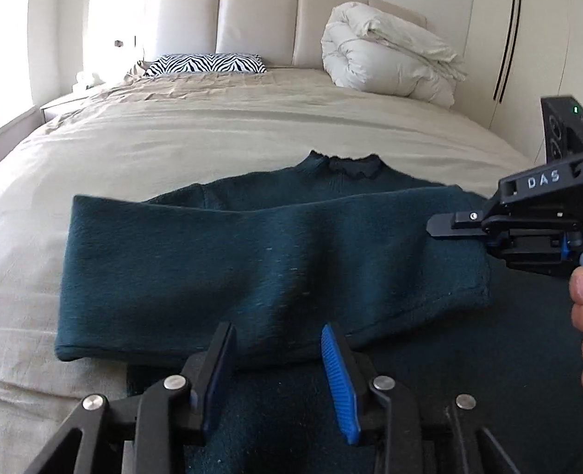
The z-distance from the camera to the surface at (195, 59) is 123.0 cm.
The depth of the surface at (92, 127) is 44.7 cm.
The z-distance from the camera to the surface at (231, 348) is 9.7 cm.
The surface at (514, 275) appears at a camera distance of 25.0 cm.
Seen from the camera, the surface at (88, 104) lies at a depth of 64.8 cm.
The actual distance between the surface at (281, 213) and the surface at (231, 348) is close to 10.9 cm.
